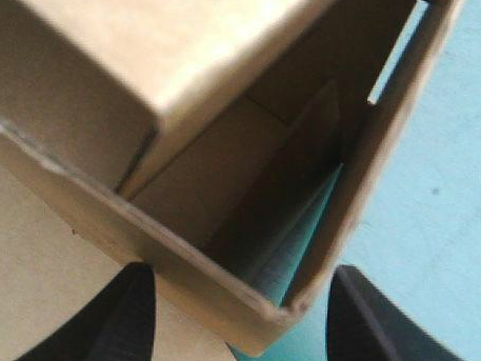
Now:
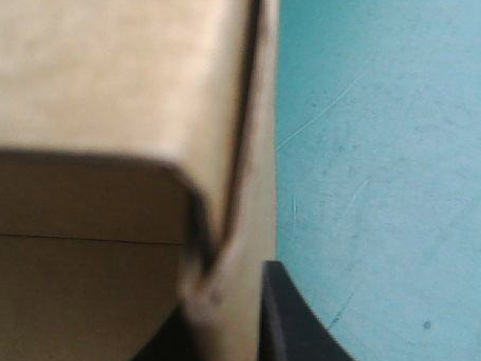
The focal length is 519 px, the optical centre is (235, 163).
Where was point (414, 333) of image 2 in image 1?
[423, 195]
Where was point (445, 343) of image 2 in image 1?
[448, 208]
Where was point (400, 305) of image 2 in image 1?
[416, 172]
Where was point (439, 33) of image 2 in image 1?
out of view
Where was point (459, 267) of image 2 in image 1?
[474, 152]
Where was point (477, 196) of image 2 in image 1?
out of view
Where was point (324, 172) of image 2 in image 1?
hidden
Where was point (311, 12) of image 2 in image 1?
out of view
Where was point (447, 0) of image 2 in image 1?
out of view
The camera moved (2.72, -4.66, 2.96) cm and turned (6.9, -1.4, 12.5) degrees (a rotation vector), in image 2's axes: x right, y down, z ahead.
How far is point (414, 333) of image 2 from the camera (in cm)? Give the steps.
Same point in image 1: (423, 195)
Lens distortion: small
Corrected for the turn = (423, 195) rotated by (-6.9, 1.4, -12.5) degrees = (449, 215)
Disparity in y = 215 − 333 = -118 px
Pixels from centre = 215 − 163 = 52 px
Depth = (focal length × move down − pixels from centre × move ahead) ÷ disparity = (519 × (-4.66) − 52 × 2.96) ÷ (-118) = (-2418.54 − 153.92) ÷ (-118) = -2572.46 ÷ (-118) = 21.8 cm
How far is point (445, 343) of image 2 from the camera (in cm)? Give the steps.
Same point in image 1: (448, 208)
Lens distortion: small
Corrected for the turn = (448, 208) rotated by (-6.9, 1.4, -12.5) degrees = (477, 222)
Disparity in y = 222 − 343 = -121 px
Pixels from centre = 222 − 163 = 59 px
Depth = (focal length × move down − pixels from centre × move ahead) ÷ disparity = (519 × (-4.66) − 59 × 2.96) ÷ (-121) = (-2418.54 − 174.64) ÷ (-121) = -2593.18 ÷ (-121) = 21.4 cm
